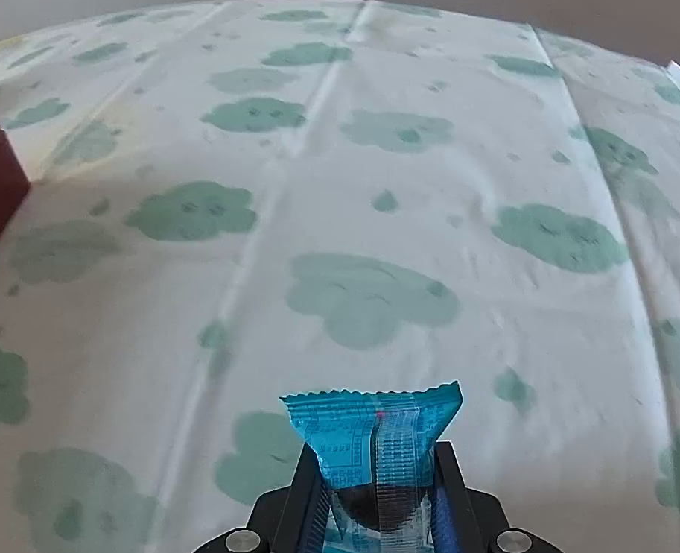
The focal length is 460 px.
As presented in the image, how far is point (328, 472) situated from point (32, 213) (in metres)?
0.23

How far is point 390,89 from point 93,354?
0.796 ft

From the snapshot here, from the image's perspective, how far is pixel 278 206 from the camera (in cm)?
21.7

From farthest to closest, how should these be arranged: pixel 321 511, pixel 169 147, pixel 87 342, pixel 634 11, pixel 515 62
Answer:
1. pixel 634 11
2. pixel 515 62
3. pixel 169 147
4. pixel 87 342
5. pixel 321 511

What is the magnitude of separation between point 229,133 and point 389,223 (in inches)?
4.75

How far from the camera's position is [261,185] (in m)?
0.23

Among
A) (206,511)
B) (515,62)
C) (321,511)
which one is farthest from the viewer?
(515,62)

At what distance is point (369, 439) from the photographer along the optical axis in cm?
10.1

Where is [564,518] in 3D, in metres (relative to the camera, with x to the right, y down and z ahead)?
(0.073, 0.078, 0.122)

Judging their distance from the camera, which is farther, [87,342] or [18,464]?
[87,342]

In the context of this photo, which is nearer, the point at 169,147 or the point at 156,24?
the point at 169,147

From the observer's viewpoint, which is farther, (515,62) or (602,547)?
(515,62)

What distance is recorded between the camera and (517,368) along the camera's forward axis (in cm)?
15.9

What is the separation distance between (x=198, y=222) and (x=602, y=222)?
0.671 feet

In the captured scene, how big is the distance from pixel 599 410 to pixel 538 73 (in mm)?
297

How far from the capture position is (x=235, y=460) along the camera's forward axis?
5.46 inches

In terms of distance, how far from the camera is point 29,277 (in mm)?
193

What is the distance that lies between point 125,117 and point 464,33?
1.002 feet

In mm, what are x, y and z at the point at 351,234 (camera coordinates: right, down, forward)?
(5, -19, 203)

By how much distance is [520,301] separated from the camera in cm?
18.0

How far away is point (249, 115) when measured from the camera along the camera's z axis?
0.27 m

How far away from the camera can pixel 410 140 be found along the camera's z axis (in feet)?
0.83

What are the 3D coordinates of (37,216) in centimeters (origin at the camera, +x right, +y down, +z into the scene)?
(-17.5, -4.0, 22.3)
